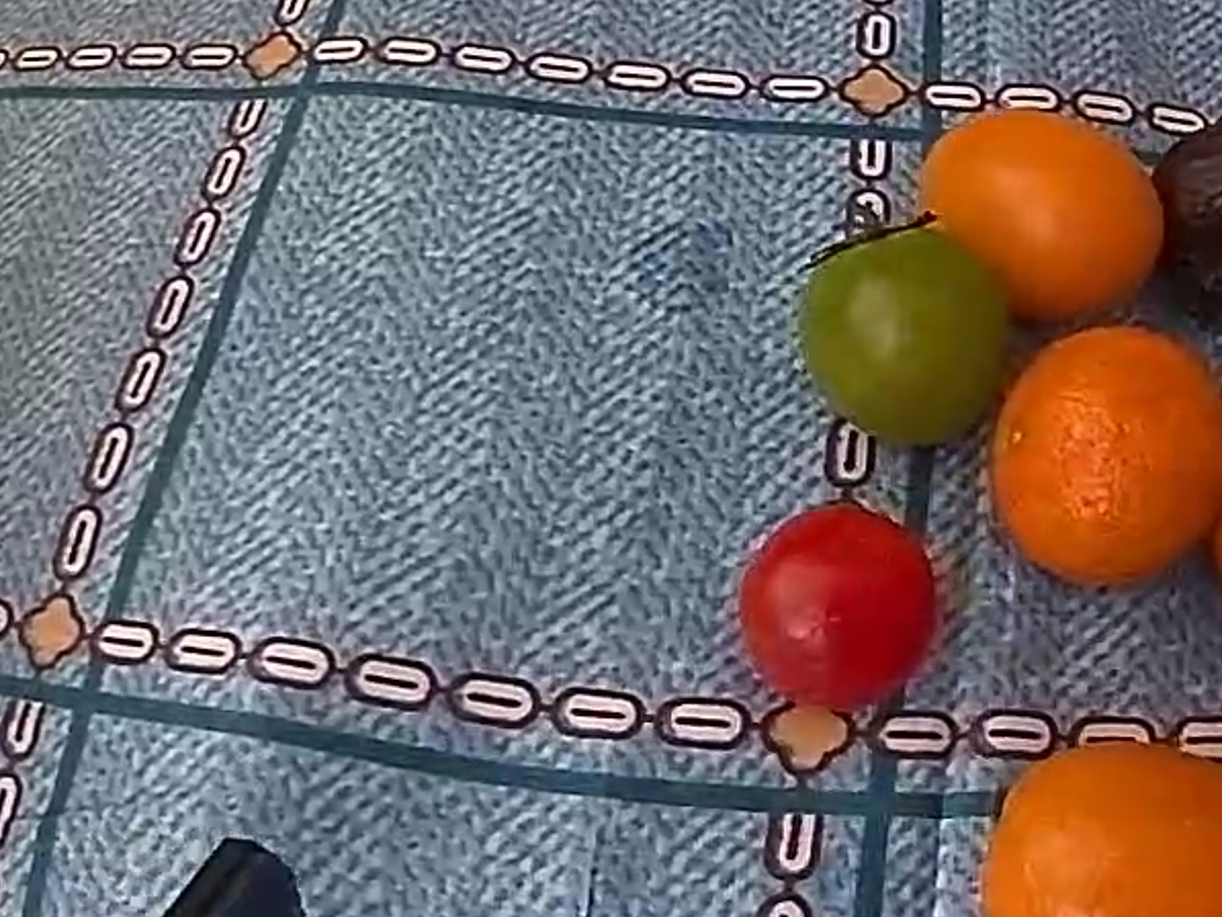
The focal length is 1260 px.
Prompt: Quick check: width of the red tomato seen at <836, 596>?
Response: ~0.028 meters

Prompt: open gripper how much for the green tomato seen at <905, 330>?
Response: ~0.032 meters

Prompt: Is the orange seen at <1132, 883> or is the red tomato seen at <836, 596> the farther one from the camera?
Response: the red tomato

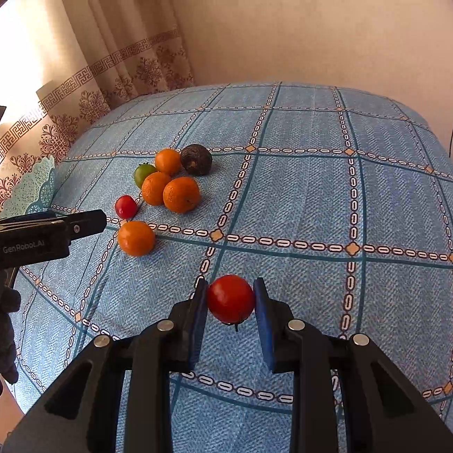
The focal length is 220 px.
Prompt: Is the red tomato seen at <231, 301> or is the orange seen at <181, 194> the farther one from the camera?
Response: the orange

